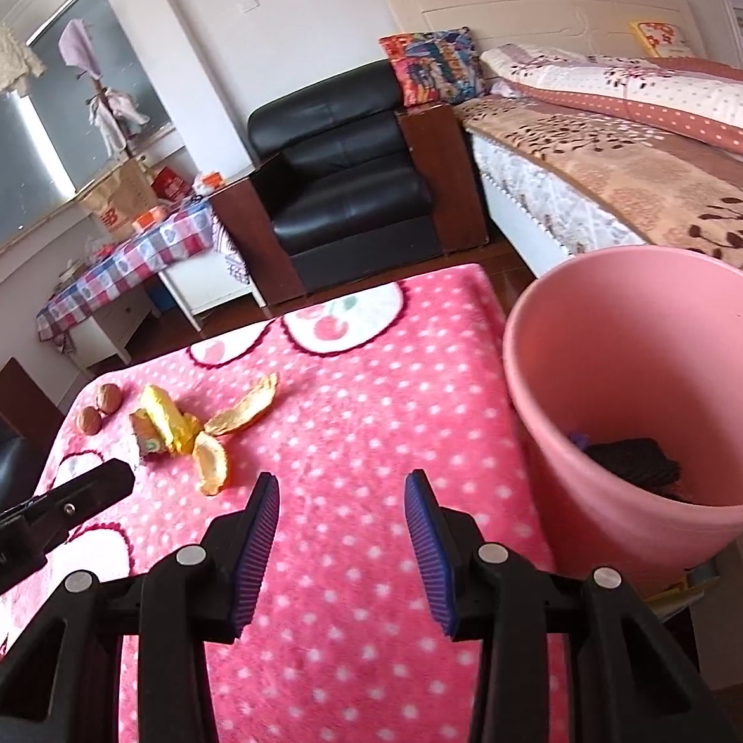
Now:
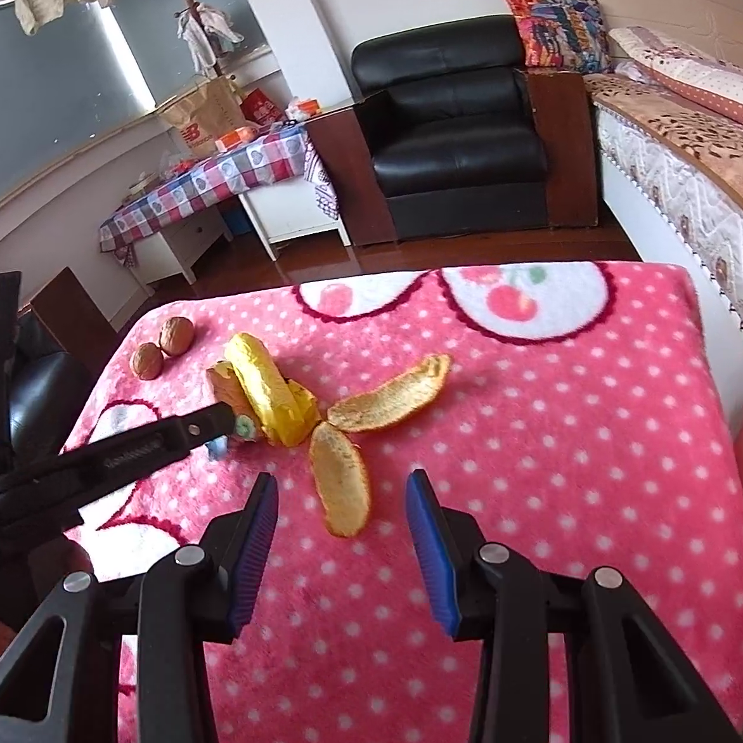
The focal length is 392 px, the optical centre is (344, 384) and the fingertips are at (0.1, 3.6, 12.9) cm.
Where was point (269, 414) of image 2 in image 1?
[169, 434]
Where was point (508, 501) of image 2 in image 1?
[317, 458]
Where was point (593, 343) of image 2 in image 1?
[385, 342]
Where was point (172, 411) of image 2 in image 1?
[111, 452]
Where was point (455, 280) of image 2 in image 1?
[292, 321]
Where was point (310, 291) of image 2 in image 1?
[198, 349]
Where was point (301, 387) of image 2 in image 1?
[191, 415]
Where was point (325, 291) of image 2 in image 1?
[207, 347]
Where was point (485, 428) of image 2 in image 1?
[304, 416]
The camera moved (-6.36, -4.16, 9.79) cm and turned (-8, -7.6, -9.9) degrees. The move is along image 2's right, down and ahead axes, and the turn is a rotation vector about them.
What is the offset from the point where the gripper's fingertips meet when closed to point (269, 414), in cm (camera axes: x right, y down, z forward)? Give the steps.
In image 1: (169, 434)
Lens distortion: small
Without the rotation = (169, 434) rotated by (8, 7.6, 9.9) degrees = (227, 353)
Parallax in y = 353 - 414 = -61 px
Pixels from centre = 353 - 384 = -31 px
Depth = (focal length * move down - pixels from centre * move ahead) / parallax = (392 * (-4.16) - (-31) * 9.79) / (-61) = (-1630.72 - (-303.49)) / (-61) = -1327.23 / (-61) = 21.8 cm
Right of the camera = (x - centre x) * depth / focal length = (269 - 344) * 21.8 / 392 = -4.2 cm
Down from the camera = (y - centre y) * depth / focal length = (414 - 384) * 21.8 / 392 = 1.7 cm
From the fingertips = (right, down, depth) - fingertips = (-4.2, 1.7, 21.8) - (0.1, 3.6, 12.9) = (-4.3, -1.9, 8.9) cm
Between the fingers? no
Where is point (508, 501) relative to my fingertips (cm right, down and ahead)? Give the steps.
In image 1: (317, 458)
Lens distortion: too large to triangulate
Estimated depth ~ 16.1 cm
Right of the camera ~ 7.5 cm
Down from the camera ~ 5.3 cm
From the fingertips = (right, down, depth) - fingertips = (7.5, 5.3, 16.1) - (0.1, 3.6, 12.9) = (7.4, 1.7, 3.2) cm
Between the fingers? no
